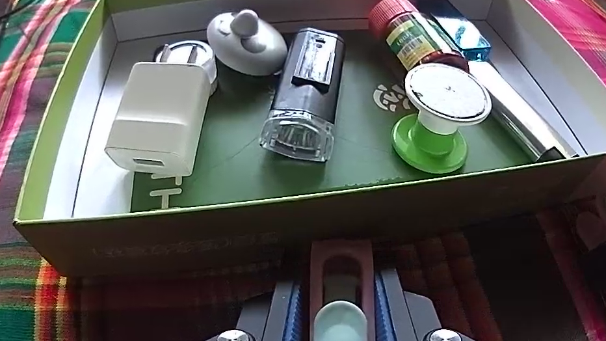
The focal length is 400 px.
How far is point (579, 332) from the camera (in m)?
0.120
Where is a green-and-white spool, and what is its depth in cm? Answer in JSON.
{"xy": [438, 114], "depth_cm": 13.6}
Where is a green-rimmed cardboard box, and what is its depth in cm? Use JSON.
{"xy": [178, 231], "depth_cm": 10.5}
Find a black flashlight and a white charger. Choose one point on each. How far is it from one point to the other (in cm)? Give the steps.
Black flashlight: pixel (305, 95), depth ≈ 15.1 cm
White charger: pixel (158, 114), depth ≈ 13.7 cm
Offset across the image ≈ 5.4 cm
Depth offset = 15.1 - 13.7 = 1.4 cm
Straight-line distance = √(offset across the image² + depth offset²) = √(5.4² + 1.4²) = 5.6 cm
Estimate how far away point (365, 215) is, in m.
0.118
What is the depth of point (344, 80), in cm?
19.4
